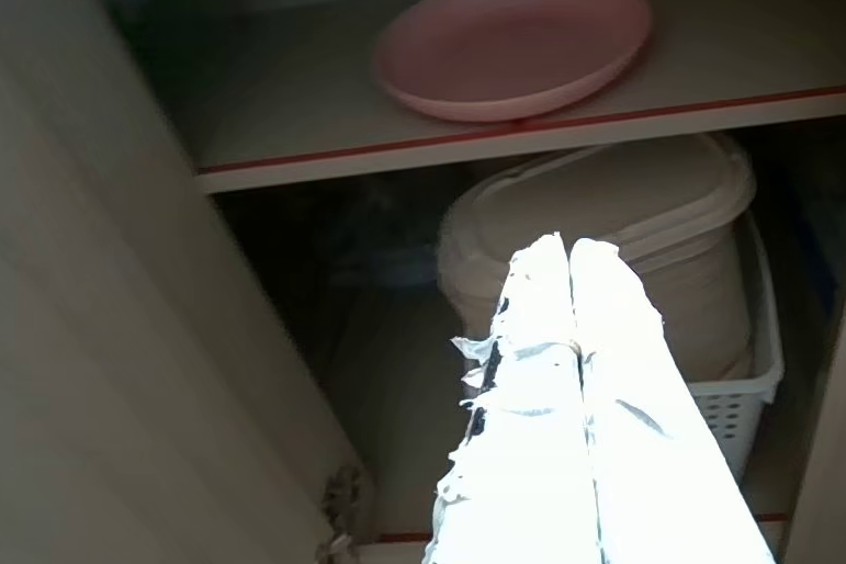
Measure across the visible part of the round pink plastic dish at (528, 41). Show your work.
True span ≈ 19.2 cm
Edge pixels: (375, 75), (649, 16)
Span in pixels = √((649 − 375)² + (75 − 16)²) = 280 px
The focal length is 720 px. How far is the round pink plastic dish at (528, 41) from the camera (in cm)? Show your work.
Depth = focal length × true span / span in pixels = 720 × 19.2 / 280 = 49.4 cm
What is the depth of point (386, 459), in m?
0.81
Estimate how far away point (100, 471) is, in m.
0.36
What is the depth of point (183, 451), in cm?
43.0
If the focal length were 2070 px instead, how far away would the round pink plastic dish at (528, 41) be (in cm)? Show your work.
Depth = focal length × true span / span in pixels = 2070 × 19.2 / 280 = 141.9 cm
